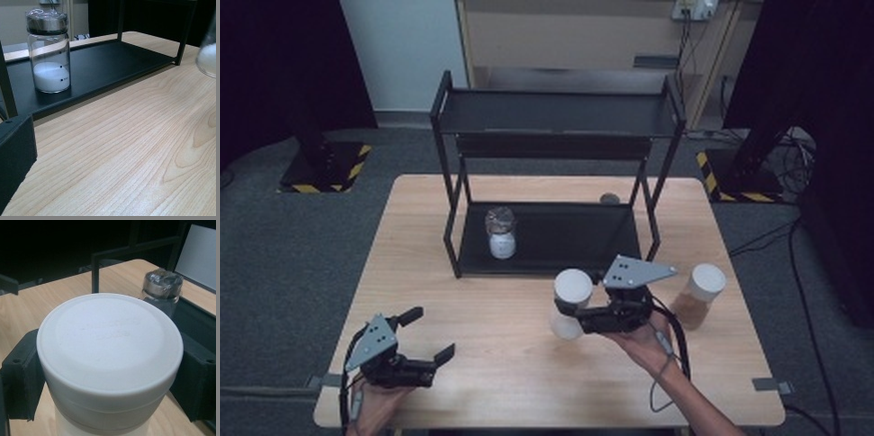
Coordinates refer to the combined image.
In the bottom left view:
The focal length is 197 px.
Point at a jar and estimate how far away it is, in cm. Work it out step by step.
Position in the image: (110, 337)
Opposite edges: (42, 364), (179, 364)
Size in the image = 179 - 42 = 137 px
Real size ≈ 4.8 cm
Depth = focal length * real size / size in the image = 197 * 4.8 / 137 = 6.9 cm
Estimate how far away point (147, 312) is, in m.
0.087
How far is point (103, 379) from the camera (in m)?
0.063
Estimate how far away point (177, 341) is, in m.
0.075
